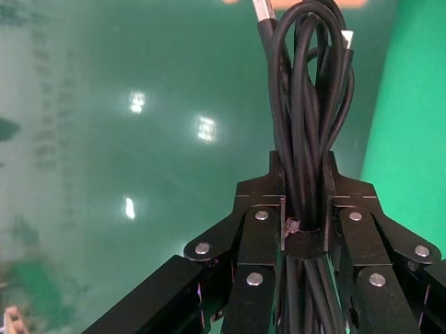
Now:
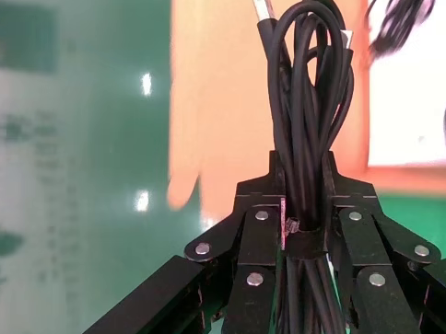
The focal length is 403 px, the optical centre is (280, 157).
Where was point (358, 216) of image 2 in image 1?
on the gripper
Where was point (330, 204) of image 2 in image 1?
on the gripper
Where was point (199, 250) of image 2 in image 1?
on the gripper
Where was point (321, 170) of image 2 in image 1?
on the gripper
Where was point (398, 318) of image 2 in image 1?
on the gripper
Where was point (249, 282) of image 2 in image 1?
on the gripper
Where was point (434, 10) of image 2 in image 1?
out of view
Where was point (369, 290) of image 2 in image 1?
on the gripper
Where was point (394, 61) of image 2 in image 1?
out of view
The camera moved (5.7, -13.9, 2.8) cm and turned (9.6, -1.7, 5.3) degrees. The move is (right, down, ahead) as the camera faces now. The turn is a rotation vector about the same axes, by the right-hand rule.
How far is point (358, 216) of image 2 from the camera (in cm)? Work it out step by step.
Same point in image 1: it moves with the camera, so can't triangulate
Depth by eye ≈ 12.1 cm
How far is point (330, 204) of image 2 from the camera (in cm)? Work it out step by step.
Same point in image 1: it moves with the camera, so can't triangulate
Depth by eye ≈ 13.5 cm
